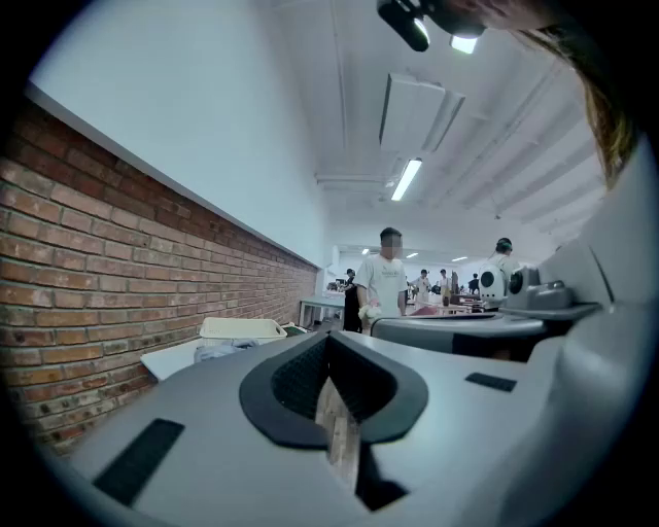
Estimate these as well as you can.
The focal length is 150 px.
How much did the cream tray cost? I can't tell the tray's price from the photo.
In terms of distance from the camera, by what margin does the basket seen at (242, 328) exceed the garment seen at (218, 351), in inches? about 12.8 in
How much distance separates the camera from the spot at (287, 282), in inches? about 77.1 in
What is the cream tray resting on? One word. Table
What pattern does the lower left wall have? Rows of bricks
Check if the spot at (365, 140) is closer to camera than the spot at (212, 169). nope
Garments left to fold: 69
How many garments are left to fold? There are 69 garments left to fold.
